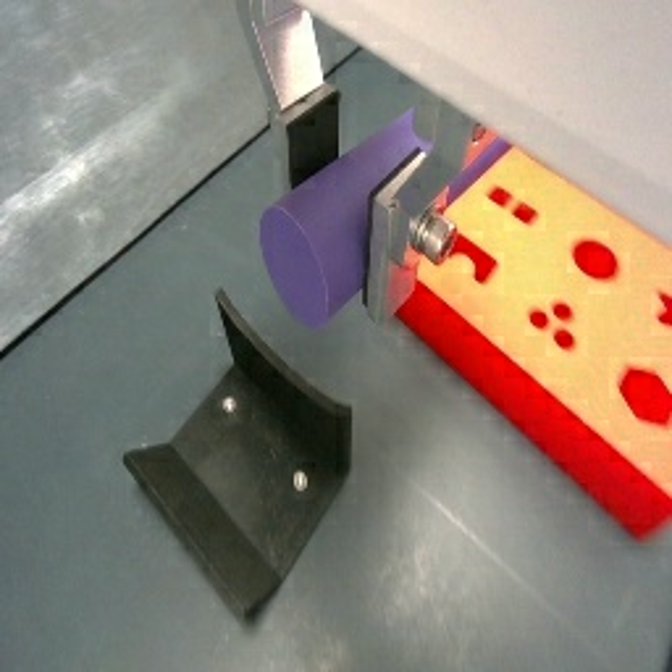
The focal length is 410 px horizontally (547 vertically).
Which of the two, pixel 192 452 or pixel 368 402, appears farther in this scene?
pixel 368 402

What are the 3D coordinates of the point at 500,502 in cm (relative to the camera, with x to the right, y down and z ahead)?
(12.4, 9.1, 29.5)

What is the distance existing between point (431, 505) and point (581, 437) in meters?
0.107

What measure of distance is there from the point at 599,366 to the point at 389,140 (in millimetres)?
228

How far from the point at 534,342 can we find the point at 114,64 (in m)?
0.443

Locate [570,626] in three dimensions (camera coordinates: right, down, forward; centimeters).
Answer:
(15.5, 13.9, 25.9)

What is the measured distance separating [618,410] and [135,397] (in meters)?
0.362

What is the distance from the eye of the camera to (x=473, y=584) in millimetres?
271

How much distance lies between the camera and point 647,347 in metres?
0.292

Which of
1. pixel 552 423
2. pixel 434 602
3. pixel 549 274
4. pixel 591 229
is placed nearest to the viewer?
pixel 434 602

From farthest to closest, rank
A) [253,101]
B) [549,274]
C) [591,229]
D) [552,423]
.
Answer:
[253,101] → [591,229] → [549,274] → [552,423]

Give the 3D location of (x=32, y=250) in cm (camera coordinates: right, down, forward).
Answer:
(-27.2, -5.9, 37.4)

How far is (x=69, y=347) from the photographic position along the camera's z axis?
36.7 cm

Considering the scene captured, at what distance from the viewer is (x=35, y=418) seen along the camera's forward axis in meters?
0.337

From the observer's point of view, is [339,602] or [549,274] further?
[549,274]

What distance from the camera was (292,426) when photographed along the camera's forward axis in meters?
0.319

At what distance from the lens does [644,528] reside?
271mm

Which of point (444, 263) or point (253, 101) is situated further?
point (253, 101)

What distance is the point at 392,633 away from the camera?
260 mm

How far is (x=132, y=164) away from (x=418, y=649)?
0.417m

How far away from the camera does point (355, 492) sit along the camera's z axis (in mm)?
302

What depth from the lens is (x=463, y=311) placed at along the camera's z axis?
12.26 inches

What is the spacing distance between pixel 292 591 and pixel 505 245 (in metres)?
0.262
